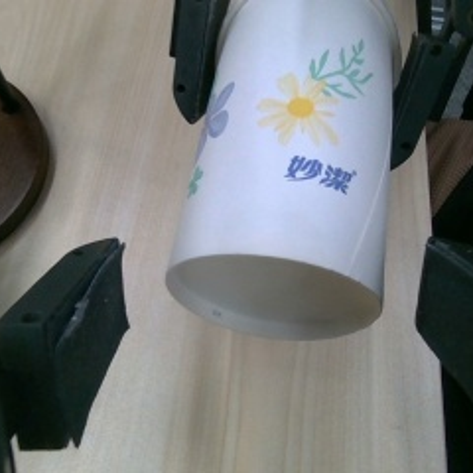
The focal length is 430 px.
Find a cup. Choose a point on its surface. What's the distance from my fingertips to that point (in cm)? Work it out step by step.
Where the fingertips would meet: at (267, 261), depth ~ 11.2 cm
Cup: at (278, 253), depth ~ 8.8 cm
Forward = object depth - fingertip depth = 8.8 - 11.2 = -2.4 cm
Right of the fingertips ~ 0.0 cm
Down from the fingertips ~ -0.3 cm
Distance = sqrt(forward**2 + right**2 + down**2) = sqrt((-2.4)**2 + 0.0**2 + (-0.3)**2) = 2.4 cm
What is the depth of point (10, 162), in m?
0.190
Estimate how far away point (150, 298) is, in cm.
18.1
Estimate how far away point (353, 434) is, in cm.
16.5
